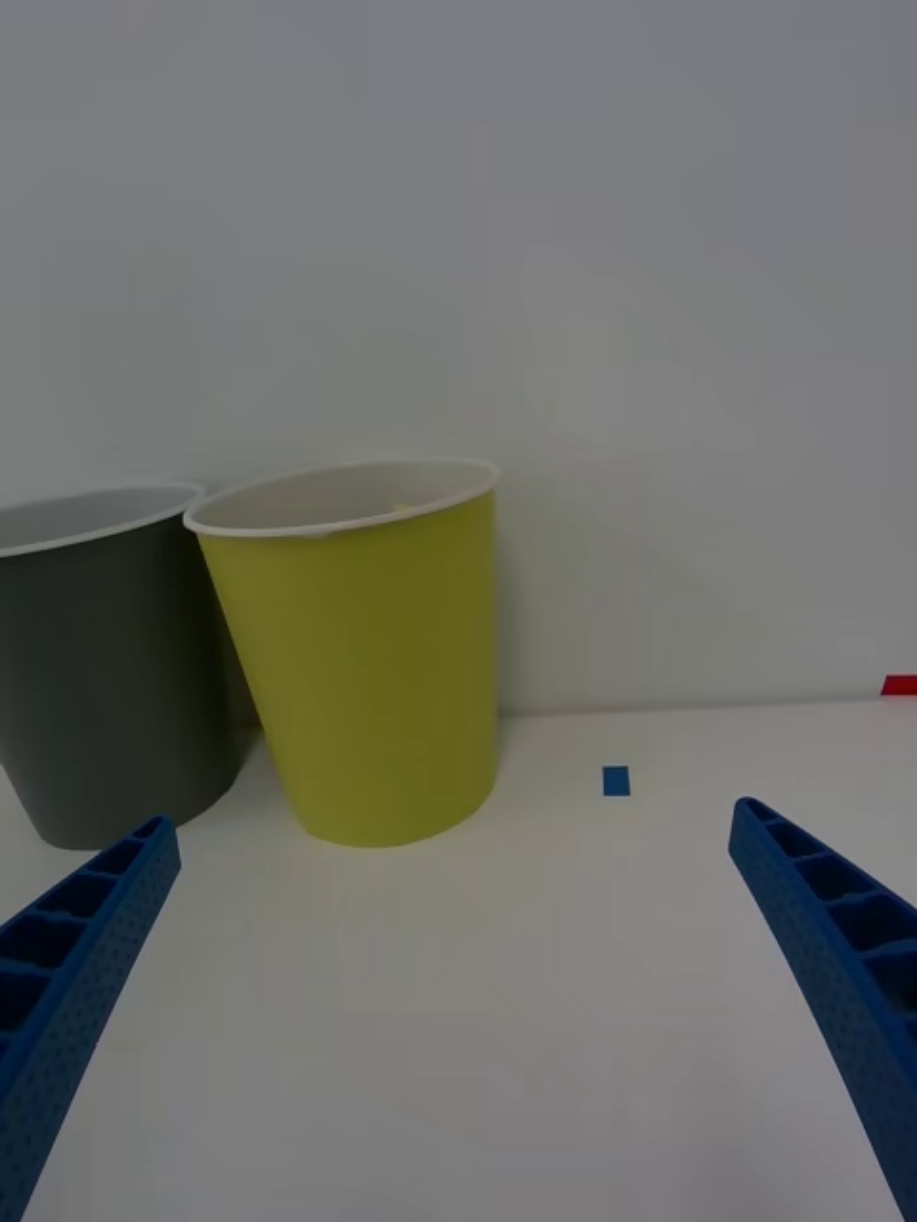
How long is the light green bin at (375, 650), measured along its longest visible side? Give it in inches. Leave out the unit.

10.9

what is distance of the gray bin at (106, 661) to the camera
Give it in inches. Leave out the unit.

18.7

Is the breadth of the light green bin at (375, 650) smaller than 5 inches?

No

